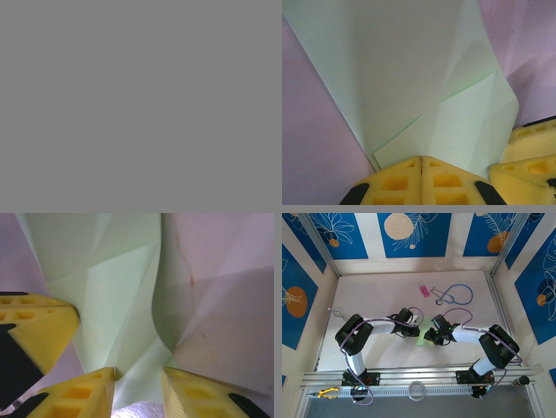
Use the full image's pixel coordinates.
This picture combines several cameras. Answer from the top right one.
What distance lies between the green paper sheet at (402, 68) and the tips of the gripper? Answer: 2.1 in
